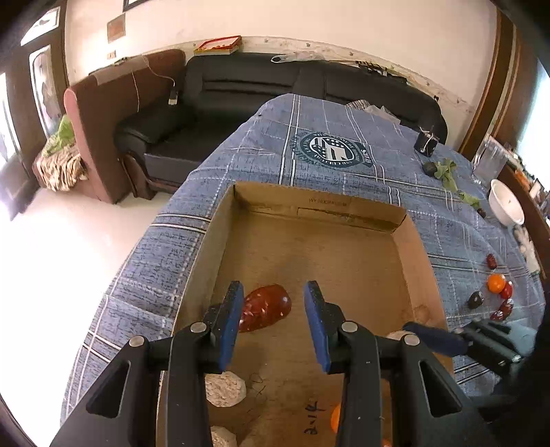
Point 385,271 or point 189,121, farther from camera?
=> point 189,121
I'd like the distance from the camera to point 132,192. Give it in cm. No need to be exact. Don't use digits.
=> one hundred twenty-two centimetres
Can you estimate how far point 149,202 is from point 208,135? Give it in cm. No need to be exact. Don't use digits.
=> sixty centimetres
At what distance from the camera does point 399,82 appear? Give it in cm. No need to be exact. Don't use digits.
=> ninety-one centimetres
